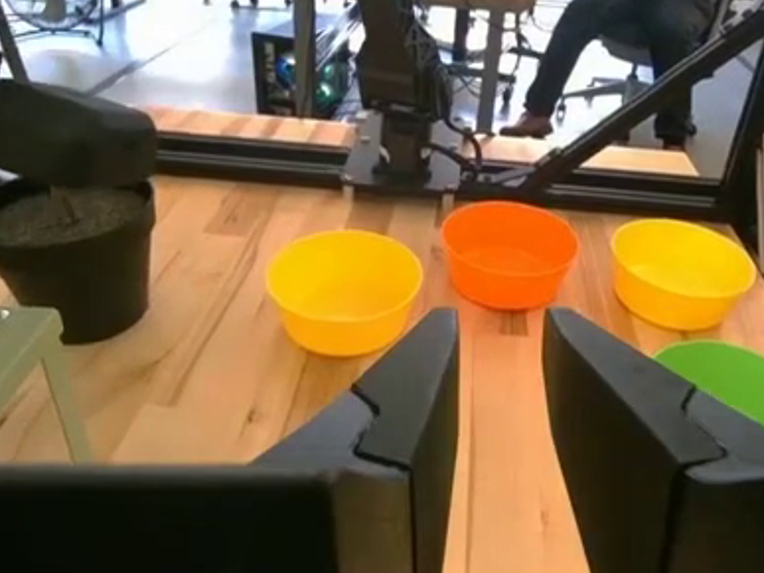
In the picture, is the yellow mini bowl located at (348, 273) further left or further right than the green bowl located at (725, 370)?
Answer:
Left.
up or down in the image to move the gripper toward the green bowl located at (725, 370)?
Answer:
Down.
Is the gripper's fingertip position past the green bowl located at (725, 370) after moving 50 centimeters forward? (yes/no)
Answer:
Yes.
